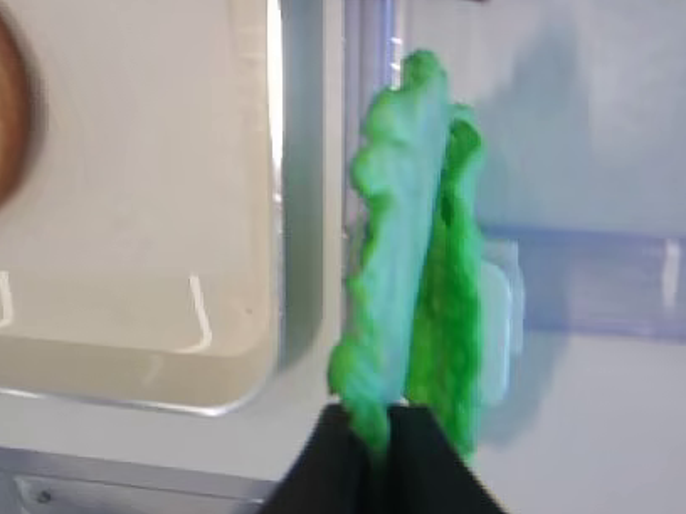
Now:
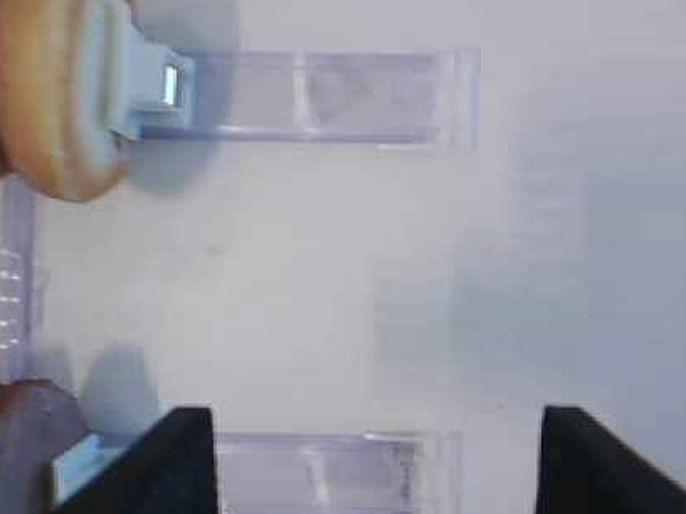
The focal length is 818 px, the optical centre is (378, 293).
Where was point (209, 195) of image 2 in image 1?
out of view
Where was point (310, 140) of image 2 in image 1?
out of view
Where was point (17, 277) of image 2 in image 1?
out of view
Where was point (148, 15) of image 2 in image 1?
out of view
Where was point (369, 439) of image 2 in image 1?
out of view
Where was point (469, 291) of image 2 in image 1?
out of view
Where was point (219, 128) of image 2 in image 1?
out of view
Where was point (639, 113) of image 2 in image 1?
out of view
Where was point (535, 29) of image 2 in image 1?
out of view
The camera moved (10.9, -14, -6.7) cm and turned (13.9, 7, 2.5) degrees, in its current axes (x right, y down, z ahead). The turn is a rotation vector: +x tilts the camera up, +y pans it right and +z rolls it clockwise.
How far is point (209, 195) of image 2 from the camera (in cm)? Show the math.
Match in image 1: out of view, so can't triangulate
Depth ~ 31.5 cm
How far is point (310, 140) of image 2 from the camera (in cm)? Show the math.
Match in image 1: out of view, so can't triangulate
Depth ~ 31.3 cm
